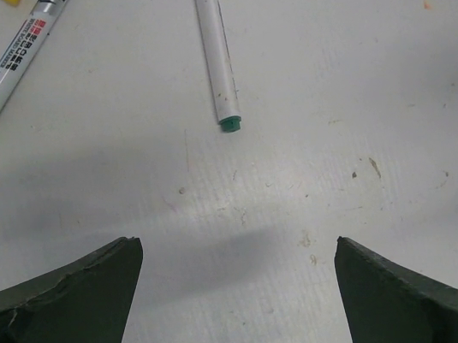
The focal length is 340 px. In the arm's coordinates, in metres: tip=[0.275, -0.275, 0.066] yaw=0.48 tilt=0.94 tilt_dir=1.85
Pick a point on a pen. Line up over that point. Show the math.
Pen: pixel (6, 76)
Spot straight below the gripper: (215, 238)
Error right in the image ≈ -0.106 m
Error up in the image ≈ 0.081 m
Image right, in the arm's axes = (cos(yaw), sin(yaw)) = (cos(0.48), sin(0.48)) = (0.887, 0.462)
Image up, in the arm's axes = (-sin(yaw), cos(yaw)) = (-0.462, 0.887)
Move = error right * image right + error up * image up = -0.106 * (0.887, 0.462) + 0.081 * (-0.462, 0.887) = (-0.131, 0.023) m
Target = tip + move = (0.275, -0.275) + (-0.131, 0.023) = (0.144, -0.252) m
Distance to move = sqrt((-0.131)^2 + 0.023^2) = 0.133 m
Lined up before moving (within 0.02 m)? 0.133 >= 0.02, so no
